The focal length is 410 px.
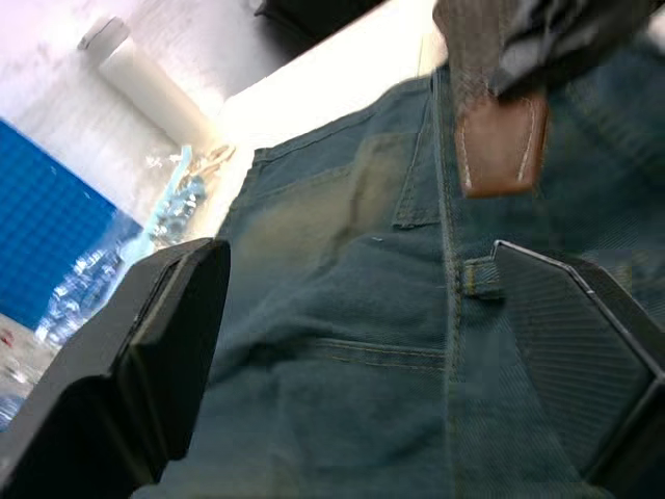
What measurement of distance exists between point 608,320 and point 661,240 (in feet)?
0.446

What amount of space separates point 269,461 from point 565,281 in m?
0.206

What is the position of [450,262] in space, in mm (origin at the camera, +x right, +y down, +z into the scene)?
(65, 7, 223)

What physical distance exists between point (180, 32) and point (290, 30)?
26.8 cm

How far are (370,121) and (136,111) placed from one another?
39.3cm

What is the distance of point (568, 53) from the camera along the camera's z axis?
0.128 m

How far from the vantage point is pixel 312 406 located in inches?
9.24

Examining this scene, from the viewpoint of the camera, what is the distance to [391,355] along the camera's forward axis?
0.743ft

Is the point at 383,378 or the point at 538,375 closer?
the point at 538,375

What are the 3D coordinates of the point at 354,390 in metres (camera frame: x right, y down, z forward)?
(0.013, 0.078, 0.227)

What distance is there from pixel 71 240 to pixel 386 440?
41.7 centimetres

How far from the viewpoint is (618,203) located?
18.4cm

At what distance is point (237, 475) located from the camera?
0.236m

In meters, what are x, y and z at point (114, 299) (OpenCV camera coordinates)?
(-0.036, 0.008, 0.067)

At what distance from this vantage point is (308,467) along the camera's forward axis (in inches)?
8.42

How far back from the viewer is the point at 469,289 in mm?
206

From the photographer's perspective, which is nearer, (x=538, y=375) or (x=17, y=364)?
(x=538, y=375)

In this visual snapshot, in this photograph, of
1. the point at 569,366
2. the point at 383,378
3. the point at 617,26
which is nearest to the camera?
the point at 569,366

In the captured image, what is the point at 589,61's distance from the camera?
137mm

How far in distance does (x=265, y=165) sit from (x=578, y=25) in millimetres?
406

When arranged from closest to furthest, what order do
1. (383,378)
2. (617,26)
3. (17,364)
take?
(617,26)
(383,378)
(17,364)

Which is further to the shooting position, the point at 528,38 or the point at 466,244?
the point at 466,244

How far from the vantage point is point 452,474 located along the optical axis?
16.7 centimetres
